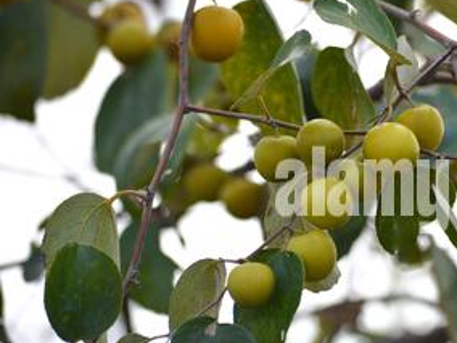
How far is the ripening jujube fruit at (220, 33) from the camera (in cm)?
69.1
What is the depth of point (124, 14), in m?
1.012
